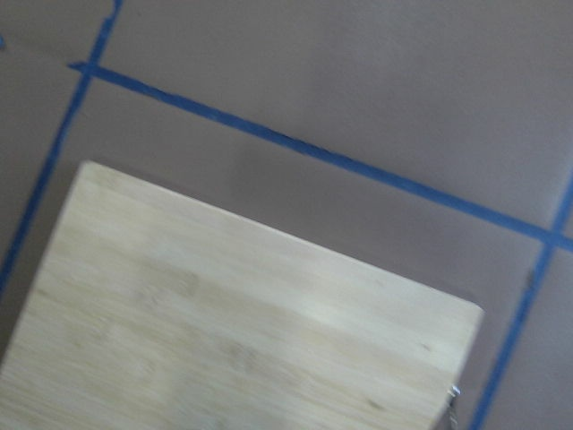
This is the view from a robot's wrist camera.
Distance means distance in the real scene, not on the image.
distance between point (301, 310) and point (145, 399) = 14.1 cm
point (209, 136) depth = 34.2 cm
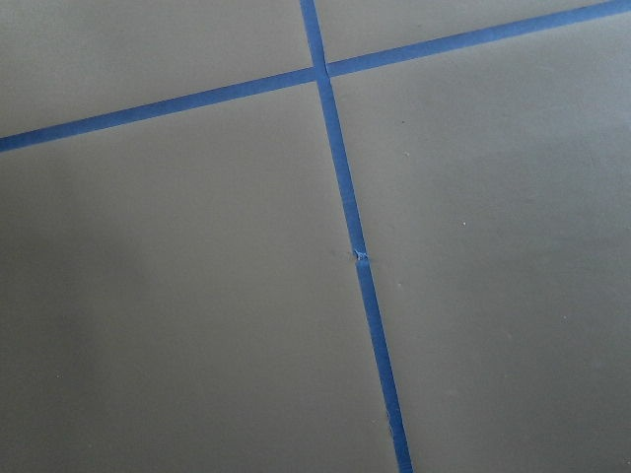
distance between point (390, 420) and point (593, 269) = 18.1 cm
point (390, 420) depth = 33.5 cm
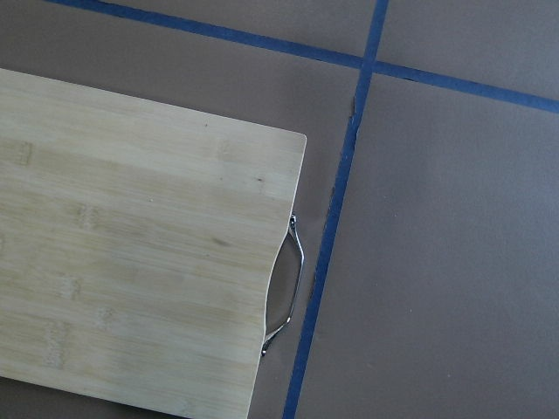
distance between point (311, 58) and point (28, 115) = 23.6 cm
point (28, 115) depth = 32.7 cm
